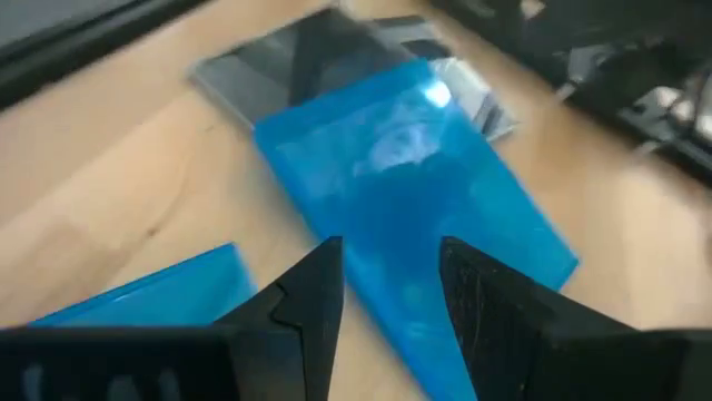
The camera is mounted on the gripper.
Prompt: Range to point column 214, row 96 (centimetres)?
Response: around 21.6 cm

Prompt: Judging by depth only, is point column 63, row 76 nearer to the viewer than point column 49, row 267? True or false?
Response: false

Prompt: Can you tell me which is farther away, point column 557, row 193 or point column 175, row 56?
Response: point column 557, row 193

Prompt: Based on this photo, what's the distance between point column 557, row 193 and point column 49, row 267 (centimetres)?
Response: around 33.4 cm

